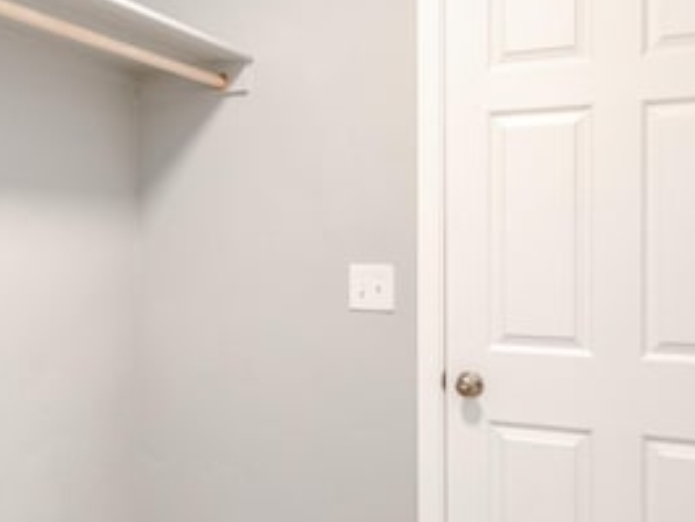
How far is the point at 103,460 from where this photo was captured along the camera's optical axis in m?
2.36

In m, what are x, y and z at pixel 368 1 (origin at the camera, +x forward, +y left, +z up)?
(2.24, -0.05, 0.70)

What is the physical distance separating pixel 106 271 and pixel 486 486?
1.19m

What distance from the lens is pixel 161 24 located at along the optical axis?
79.1 inches

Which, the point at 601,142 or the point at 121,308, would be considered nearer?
the point at 601,142

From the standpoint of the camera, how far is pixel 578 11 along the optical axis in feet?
6.79

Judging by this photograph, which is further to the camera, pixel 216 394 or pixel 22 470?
pixel 216 394

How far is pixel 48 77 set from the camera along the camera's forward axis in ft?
6.90

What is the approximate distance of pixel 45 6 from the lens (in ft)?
6.30

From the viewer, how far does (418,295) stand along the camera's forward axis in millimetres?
2202

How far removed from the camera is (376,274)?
2245 millimetres

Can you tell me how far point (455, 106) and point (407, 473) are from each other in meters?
0.96

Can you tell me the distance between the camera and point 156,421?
2.49 m

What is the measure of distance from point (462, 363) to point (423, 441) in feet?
0.75

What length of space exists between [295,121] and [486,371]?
85cm

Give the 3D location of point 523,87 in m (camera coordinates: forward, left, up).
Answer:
(2.10, -0.42, 0.43)

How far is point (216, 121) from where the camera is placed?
7.90 feet

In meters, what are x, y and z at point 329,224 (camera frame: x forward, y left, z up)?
(2.30, 0.06, 0.10)

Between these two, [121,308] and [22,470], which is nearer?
[22,470]

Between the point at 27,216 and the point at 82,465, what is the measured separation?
0.73 m

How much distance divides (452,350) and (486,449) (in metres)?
0.26
